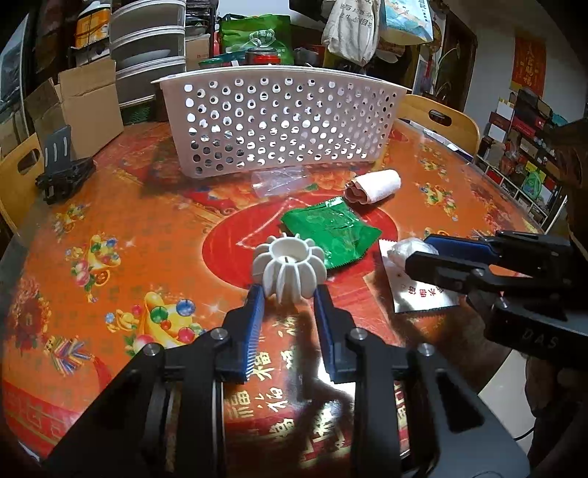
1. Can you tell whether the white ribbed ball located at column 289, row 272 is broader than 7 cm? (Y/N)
N
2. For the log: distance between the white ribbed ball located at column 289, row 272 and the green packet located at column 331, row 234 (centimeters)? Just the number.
6.9
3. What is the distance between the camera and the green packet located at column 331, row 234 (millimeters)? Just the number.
174
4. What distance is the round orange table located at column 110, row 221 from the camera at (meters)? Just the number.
0.190
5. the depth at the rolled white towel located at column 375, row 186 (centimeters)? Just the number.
21.0
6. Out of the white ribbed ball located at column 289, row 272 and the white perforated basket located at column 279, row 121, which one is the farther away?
white perforated basket
